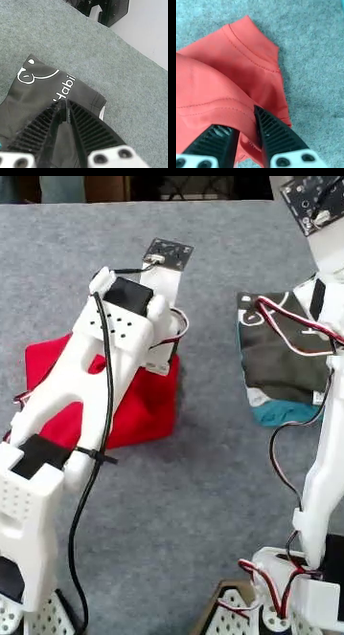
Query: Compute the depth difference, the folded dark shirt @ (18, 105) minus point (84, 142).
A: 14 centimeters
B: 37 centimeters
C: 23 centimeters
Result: A: 14 centimeters
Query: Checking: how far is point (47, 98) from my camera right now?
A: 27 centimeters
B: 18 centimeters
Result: A: 27 centimeters
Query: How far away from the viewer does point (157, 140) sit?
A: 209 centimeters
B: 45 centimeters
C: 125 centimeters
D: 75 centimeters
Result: B: 45 centimeters
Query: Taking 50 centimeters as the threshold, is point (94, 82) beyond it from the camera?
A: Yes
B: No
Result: B: No
